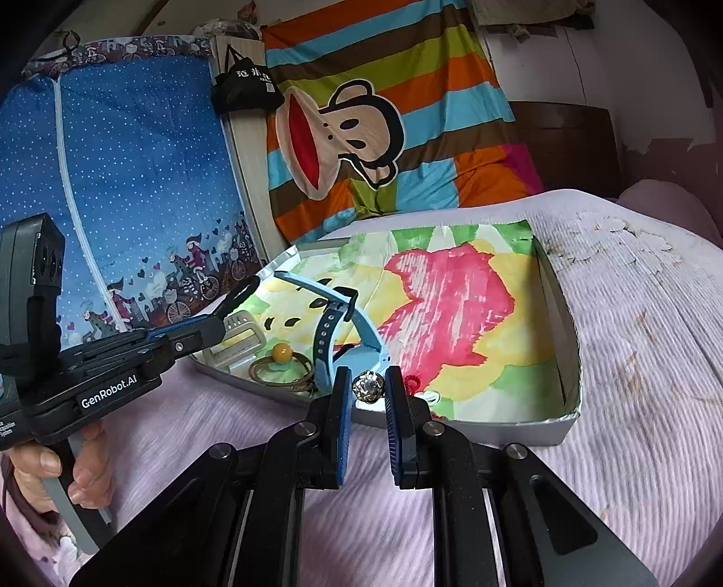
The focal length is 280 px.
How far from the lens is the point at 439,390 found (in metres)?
0.183

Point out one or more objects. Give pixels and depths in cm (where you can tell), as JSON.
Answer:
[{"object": "small sparkly silver bead", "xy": [368, 388], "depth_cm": 10.7}, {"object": "yellow bead", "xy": [283, 351], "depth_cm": 22.6}, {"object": "blue patterned wall", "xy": [126, 181]}]

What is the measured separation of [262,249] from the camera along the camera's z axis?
4.418 ft

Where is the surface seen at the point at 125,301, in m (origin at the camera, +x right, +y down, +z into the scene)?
(-0.752, -0.009, 0.641)

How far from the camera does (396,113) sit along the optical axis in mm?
1182

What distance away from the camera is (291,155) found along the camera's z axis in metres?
1.256

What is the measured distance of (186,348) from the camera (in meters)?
0.143

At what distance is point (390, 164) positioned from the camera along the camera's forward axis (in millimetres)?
1234

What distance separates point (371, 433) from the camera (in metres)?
0.163

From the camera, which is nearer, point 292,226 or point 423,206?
point 423,206

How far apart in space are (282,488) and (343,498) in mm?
102

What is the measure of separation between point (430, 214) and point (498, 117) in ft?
3.535

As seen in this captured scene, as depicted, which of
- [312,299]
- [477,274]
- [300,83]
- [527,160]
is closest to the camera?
[477,274]

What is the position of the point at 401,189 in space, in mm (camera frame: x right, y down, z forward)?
(170, -508, 1148)

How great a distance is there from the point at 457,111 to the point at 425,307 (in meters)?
1.271

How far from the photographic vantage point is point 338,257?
391mm

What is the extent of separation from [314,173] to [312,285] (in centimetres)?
125.7

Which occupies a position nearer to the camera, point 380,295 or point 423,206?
point 380,295
